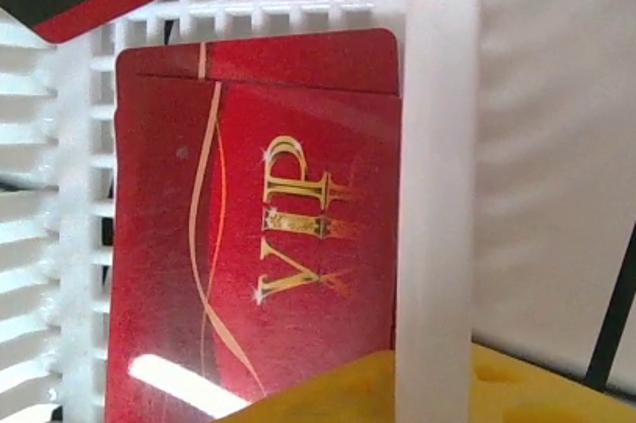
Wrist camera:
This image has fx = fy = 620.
1. Need to align with the red card at (255, 227): what's my horizontal and vertical correction?
Left by 3.2cm and up by 0.6cm.
2. If we only count the gripper's forward direction, how far is the red card at (255, 227) from the fingertips?
Roughly 3.4cm.
